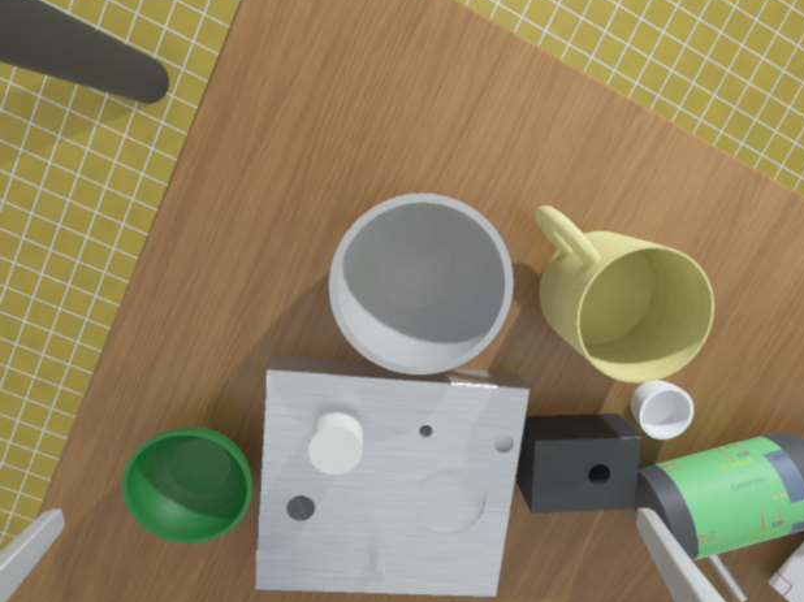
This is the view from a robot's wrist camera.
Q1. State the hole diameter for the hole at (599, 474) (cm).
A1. 1.5 cm

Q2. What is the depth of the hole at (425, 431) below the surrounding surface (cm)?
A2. 1.2 cm

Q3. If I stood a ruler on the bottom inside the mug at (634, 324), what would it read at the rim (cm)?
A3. 6.8 cm

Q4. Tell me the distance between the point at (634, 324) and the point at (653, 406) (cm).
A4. 6.5 cm

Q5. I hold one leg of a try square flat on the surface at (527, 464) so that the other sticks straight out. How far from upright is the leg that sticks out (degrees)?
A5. 89 deg

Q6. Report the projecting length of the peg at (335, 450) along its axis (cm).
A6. 2.6 cm

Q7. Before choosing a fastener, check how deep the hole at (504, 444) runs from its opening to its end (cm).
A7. 0.5 cm

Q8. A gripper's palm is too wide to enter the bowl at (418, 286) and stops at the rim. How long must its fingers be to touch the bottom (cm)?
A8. 4.7 cm

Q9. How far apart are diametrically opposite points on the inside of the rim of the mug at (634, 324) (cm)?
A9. 7.8 cm

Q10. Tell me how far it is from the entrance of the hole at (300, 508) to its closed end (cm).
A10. 2.5 cm

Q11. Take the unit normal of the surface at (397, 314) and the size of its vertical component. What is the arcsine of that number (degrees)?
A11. 52 deg

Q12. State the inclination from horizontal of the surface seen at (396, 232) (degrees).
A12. 39 deg

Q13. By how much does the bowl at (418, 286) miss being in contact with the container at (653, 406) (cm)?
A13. 13.0 cm

